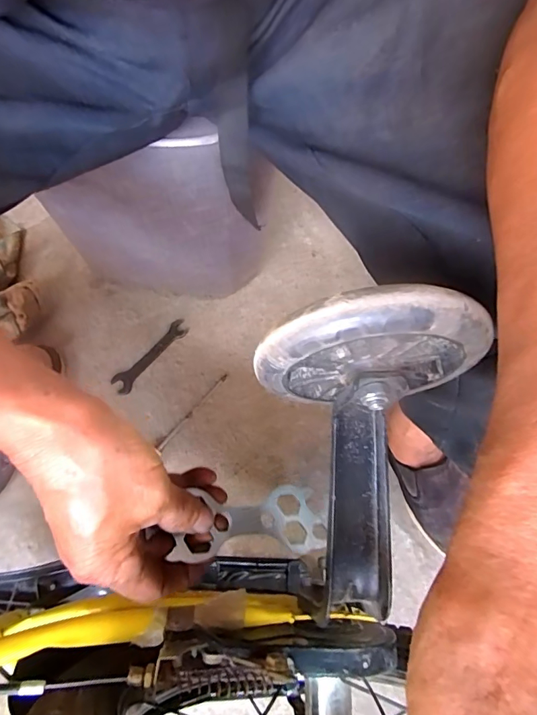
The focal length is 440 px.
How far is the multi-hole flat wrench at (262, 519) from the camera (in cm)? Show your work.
Edges: (174, 535), (326, 530)
Physical size across the line of sight ≈ 9.9 cm
Size in pixels = sqrt((326 - 174)^2 + (535 - 530)^2) = 152 px
Depth = focal length * physical size / size in pixels = 440 * 9.9 / 152 = 28.7 cm
